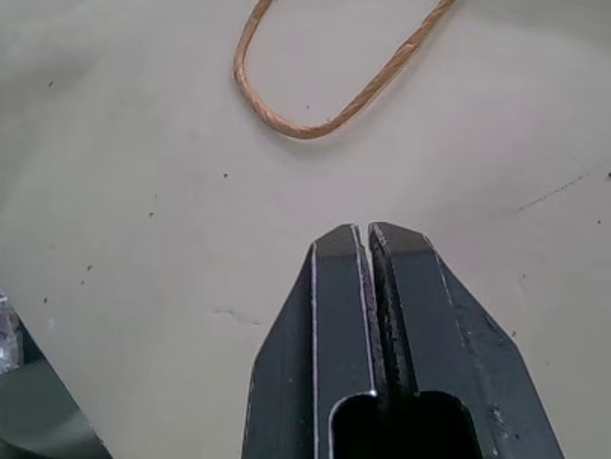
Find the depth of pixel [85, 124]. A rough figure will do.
10in
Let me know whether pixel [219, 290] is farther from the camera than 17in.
Nope
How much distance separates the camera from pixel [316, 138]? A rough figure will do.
7in
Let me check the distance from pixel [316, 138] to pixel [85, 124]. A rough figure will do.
5in
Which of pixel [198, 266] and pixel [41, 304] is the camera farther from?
Pixel [41, 304]
